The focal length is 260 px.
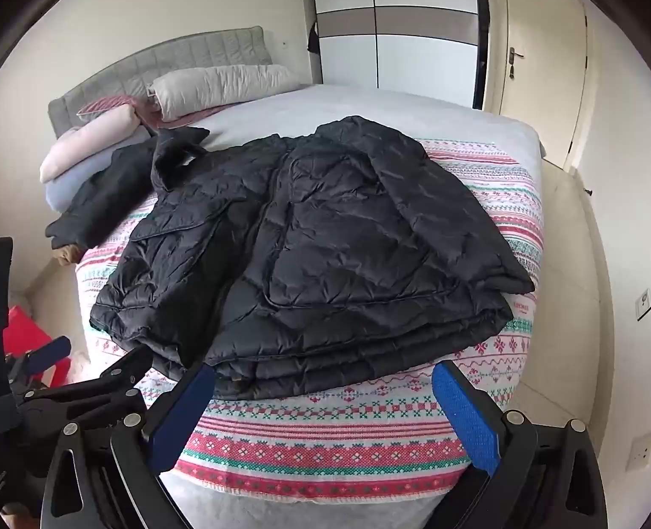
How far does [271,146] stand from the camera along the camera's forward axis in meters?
0.577

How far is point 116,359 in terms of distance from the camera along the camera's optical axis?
8.85 inches

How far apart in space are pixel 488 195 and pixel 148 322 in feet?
1.891

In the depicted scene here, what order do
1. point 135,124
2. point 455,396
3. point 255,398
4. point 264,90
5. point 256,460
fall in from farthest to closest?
point 264,90, point 135,124, point 255,398, point 256,460, point 455,396

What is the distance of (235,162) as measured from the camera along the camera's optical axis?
48.8 cm

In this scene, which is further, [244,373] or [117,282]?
[117,282]

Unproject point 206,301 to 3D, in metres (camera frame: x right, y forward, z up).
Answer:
(-0.122, 0.246, -0.036)

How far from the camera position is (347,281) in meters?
0.248

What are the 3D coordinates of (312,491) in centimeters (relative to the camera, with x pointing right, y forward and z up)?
(-0.9, 13.0, -15.5)

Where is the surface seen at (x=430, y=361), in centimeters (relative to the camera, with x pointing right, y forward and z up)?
(9.0, 19.8, -8.1)

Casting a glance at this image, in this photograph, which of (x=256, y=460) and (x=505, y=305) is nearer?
(x=256, y=460)

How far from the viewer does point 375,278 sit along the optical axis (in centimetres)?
25.5

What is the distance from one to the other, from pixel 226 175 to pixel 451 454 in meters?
0.507

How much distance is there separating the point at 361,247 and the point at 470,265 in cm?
11.8

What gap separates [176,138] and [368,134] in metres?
0.464

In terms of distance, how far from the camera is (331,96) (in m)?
1.218

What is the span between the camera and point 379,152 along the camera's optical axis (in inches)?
16.04

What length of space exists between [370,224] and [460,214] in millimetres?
117

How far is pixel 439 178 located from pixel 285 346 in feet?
1.012

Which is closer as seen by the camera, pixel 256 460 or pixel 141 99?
pixel 256 460

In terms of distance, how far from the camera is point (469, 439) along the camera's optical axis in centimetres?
6.6

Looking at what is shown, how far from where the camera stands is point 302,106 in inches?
41.53

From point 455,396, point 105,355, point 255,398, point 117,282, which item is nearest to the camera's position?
point 455,396
